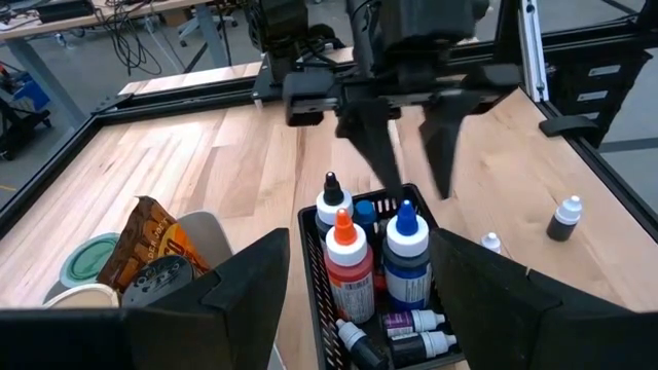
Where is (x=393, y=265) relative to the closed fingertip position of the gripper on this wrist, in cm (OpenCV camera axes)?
(3.3, 3.5, 12.1)

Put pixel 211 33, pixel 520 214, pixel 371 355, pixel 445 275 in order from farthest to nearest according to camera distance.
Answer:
pixel 211 33 → pixel 520 214 → pixel 371 355 → pixel 445 275

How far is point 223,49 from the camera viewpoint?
2.234 meters

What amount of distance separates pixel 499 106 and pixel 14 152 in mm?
3178

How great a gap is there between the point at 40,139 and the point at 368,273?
3.218m

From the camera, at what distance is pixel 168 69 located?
3.029 meters

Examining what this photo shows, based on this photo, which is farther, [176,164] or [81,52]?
[81,52]

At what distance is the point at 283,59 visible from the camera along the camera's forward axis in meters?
0.546

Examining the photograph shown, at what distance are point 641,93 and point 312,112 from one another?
2.085 m

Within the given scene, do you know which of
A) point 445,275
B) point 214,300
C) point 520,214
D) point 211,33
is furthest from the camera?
point 211,33

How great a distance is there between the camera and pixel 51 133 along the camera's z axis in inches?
100.25

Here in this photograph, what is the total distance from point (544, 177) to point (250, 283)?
0.388 metres

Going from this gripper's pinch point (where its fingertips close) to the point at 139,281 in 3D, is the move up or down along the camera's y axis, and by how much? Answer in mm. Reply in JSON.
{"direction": "down", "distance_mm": 38}

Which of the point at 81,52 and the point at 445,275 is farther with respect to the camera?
the point at 81,52

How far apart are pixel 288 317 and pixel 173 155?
1.121 feet

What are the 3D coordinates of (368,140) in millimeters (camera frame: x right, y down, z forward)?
(27, -35, 247)

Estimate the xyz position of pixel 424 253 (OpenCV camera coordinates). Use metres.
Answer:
(0.062, 0.044, 0.224)

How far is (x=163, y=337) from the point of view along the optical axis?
41mm

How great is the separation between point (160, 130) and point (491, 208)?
529 millimetres

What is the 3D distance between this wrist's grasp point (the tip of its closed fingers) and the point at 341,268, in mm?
120

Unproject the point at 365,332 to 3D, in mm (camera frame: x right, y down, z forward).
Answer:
(27, 116, 266)

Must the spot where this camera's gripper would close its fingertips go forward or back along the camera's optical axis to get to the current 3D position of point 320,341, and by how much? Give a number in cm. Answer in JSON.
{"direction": "forward", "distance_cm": 10.7}

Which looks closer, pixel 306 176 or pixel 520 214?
pixel 520 214

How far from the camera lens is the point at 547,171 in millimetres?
371

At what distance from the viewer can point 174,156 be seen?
0.508 m

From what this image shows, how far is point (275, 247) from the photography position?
0.295 feet

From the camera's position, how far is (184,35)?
3.441 meters
